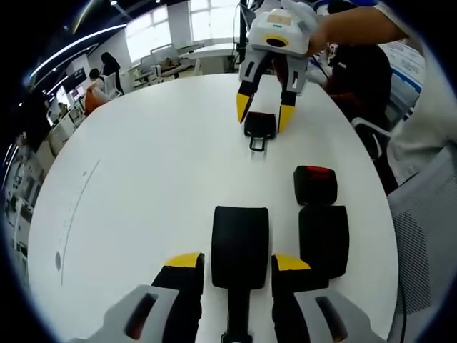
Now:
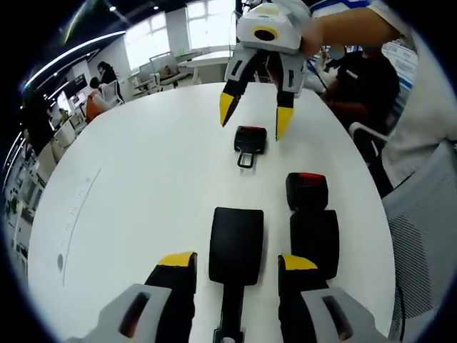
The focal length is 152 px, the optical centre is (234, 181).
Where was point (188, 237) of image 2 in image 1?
[192, 233]
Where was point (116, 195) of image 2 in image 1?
[115, 189]
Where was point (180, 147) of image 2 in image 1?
[182, 138]
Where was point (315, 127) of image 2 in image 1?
[320, 120]
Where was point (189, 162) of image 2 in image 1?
[192, 154]
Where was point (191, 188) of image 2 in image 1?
[194, 181]
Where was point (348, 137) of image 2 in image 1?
[352, 130]
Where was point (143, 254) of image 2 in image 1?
[145, 251]
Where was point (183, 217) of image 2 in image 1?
[186, 212]
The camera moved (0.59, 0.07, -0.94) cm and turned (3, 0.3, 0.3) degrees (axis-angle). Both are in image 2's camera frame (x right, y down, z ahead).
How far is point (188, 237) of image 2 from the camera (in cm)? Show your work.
Match in image 1: (192, 233)
Lens distortion: too large to triangulate
Estimated depth ≈ 16.4 cm
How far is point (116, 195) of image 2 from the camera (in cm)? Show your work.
Match in image 1: (115, 189)
Lens distortion: too large to triangulate
Estimated depth ≈ 20.3 cm
